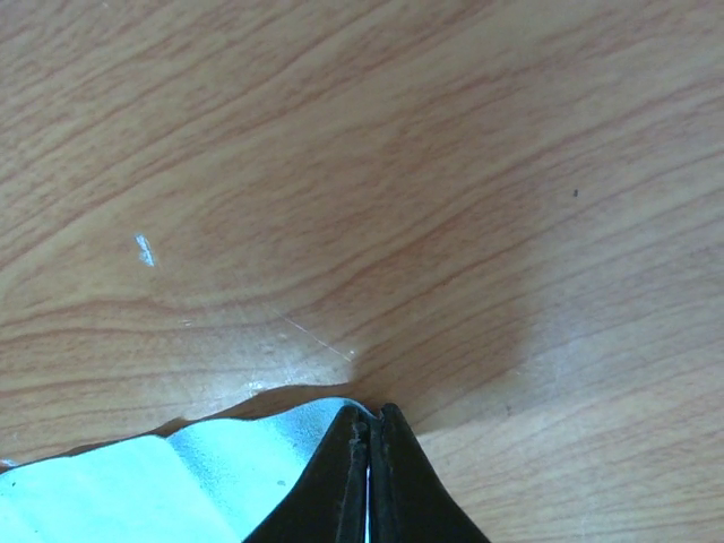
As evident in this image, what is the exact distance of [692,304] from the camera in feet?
0.269

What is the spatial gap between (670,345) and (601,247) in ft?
0.083

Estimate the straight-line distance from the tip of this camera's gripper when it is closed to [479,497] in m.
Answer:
0.033

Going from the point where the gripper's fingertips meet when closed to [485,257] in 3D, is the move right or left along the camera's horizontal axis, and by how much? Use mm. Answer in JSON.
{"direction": "right", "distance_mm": 22}

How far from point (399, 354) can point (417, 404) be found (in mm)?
13

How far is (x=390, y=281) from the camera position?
0.086 metres

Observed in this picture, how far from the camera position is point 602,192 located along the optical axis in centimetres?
7.7

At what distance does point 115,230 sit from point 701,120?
108mm

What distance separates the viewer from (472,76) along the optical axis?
7.3cm

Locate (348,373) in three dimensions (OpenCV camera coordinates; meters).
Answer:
(-0.003, 0.022, 0.094)

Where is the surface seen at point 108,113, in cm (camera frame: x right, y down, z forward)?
(-4.7, -2.9, 8.1)

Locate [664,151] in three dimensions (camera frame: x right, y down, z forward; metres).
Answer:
(0.051, -0.020, 0.074)

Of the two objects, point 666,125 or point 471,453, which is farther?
point 471,453

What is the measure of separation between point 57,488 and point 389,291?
10.4 cm

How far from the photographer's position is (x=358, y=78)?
7.5 centimetres

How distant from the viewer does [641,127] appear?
0.073 meters

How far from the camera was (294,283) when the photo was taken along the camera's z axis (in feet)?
0.291

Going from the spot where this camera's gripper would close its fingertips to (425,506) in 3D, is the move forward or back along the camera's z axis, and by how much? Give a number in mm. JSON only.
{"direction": "back", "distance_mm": 39}

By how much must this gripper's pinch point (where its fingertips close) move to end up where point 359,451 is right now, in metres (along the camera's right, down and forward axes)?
(-0.002, 0.000, -0.016)

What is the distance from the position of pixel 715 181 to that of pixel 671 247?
0.013m

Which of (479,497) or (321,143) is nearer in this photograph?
(321,143)

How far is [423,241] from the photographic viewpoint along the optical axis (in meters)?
0.083

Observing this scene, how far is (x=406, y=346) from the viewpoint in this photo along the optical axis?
91 millimetres

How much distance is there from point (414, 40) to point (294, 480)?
97 mm

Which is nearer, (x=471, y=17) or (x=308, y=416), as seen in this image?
(x=471, y=17)
